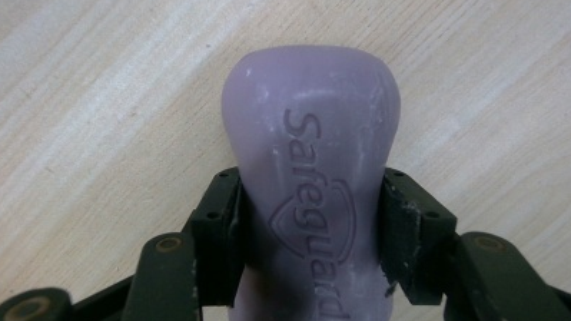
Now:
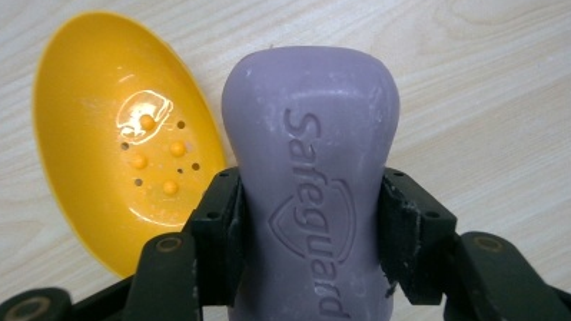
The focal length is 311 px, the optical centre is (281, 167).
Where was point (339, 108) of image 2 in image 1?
moved
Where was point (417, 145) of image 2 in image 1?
[187, 87]
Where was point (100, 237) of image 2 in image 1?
out of view
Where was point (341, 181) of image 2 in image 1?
moved
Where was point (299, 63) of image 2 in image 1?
moved
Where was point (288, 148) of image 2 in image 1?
moved
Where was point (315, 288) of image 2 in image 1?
moved
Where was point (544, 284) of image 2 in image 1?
on the gripper
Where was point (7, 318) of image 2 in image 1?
on the gripper
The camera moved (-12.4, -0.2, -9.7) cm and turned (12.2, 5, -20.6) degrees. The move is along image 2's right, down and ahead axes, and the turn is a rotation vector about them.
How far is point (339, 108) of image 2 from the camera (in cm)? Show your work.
In image 1: it moved, so can't triangulate
Depth ~ 7.2 cm
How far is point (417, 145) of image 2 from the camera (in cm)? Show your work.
In image 1: (187, 87)
Lens distortion: small
Without the rotation = (187, 87) rotated by (-12.2, -5, 20.6) degrees = (184, 120)
Disparity in x = 184 - 417 = -233 px
Pixels from centre = 184 - 281 = -97 px
Depth = (focal length * move right - pixels from centre * move ahead) / disparity = (311 * (-12.4) - (-97) * (-9.7)) / (-233) = (-3856.4 - 940.9) / (-233) = -4797.3 / (-233) = 20.6 cm
